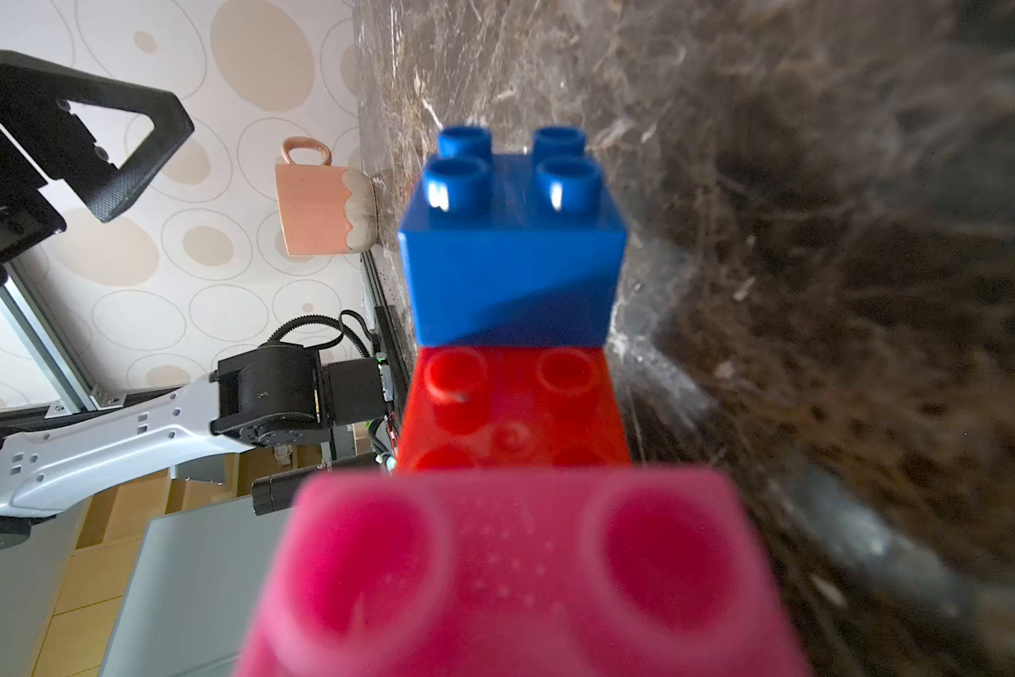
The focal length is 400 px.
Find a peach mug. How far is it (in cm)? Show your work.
Pixel: (329, 217)
Edges: (320, 141), (331, 253)
Apparent size = √((331 − 320)² + (253 − 141)²) = 113 px
Physical size ≈ 12.8 cm
Distance from the camera = focal length × physical size ÷ apparent size = 400 × 12.8 ÷ 113 = 45.3 cm
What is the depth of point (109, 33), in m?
0.417
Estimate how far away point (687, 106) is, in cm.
7.3
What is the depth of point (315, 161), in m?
0.522
